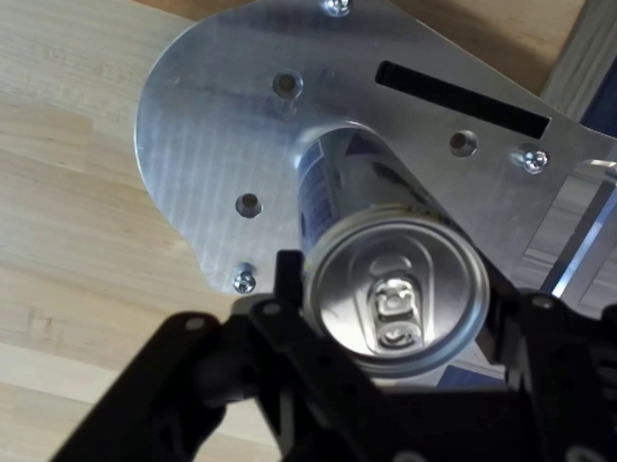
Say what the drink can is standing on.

a flat metal plate

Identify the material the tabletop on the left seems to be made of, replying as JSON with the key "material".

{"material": "wood"}

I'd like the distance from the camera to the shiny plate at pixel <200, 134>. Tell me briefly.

About 261 mm.

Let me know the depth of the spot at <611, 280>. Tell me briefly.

1187 mm.

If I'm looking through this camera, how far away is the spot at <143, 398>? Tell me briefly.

Estimated at 90 mm.

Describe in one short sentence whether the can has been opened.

The can appears to be unopened, with its tab lying flat.

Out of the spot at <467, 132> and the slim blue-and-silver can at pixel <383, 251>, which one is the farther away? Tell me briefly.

the spot at <467, 132>

